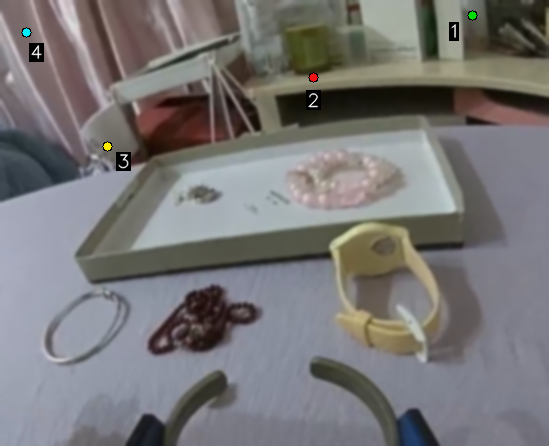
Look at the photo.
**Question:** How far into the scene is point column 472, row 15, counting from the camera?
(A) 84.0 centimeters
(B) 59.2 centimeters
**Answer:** (A) 84.0 centimeters

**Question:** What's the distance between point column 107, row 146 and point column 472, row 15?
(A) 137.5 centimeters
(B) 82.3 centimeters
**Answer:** (B) 82.3 centimeters

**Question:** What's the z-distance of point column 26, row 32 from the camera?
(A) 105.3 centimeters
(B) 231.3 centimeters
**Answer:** (A) 105.3 centimeters

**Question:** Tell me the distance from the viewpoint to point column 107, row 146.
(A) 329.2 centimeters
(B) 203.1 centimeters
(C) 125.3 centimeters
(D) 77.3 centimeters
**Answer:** (D) 77.3 centimeters

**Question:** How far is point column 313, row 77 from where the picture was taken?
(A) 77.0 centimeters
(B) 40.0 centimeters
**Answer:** (A) 77.0 centimeters

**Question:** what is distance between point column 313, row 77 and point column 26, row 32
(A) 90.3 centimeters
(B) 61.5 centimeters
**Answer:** (A) 90.3 centimeters

